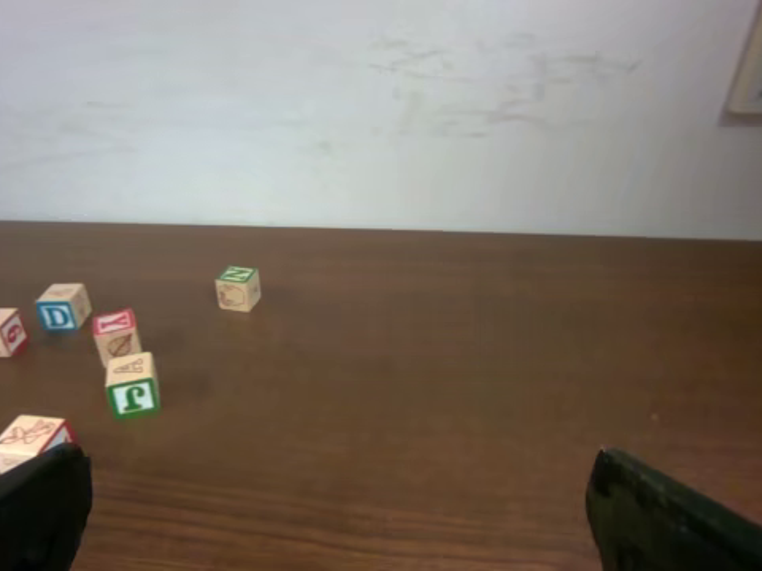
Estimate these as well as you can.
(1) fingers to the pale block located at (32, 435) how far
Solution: about 10.8 inches
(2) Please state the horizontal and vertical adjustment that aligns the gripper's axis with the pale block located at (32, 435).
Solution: left 7.0 inches; down 5.2 inches
